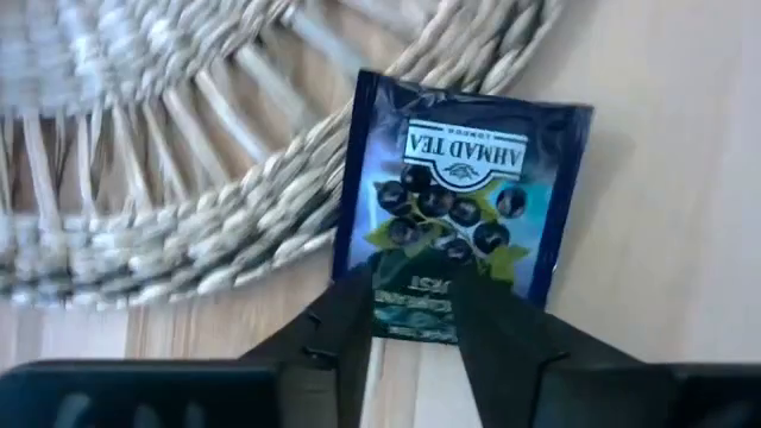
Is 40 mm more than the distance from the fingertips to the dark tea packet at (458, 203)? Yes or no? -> yes
